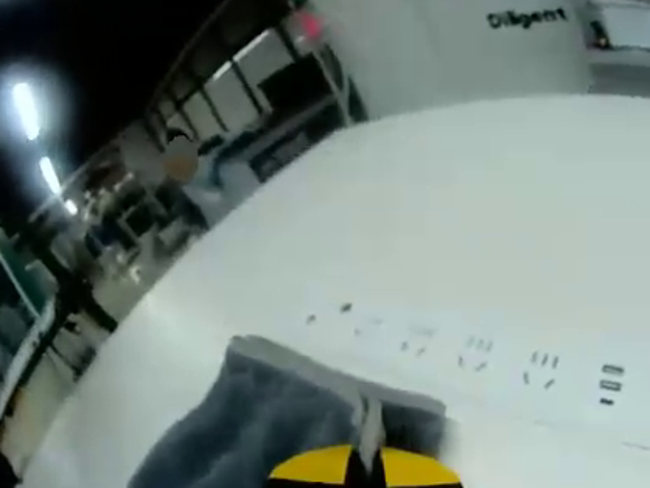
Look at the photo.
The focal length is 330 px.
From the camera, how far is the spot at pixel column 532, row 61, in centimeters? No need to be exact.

159 centimeters

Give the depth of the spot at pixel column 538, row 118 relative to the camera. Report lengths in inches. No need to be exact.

16 inches

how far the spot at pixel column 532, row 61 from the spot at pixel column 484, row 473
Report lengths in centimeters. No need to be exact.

235 centimeters

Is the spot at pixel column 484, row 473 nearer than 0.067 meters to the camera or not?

No

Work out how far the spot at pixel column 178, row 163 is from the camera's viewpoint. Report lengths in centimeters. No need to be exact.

275 centimeters

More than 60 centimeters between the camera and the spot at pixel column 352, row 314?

No

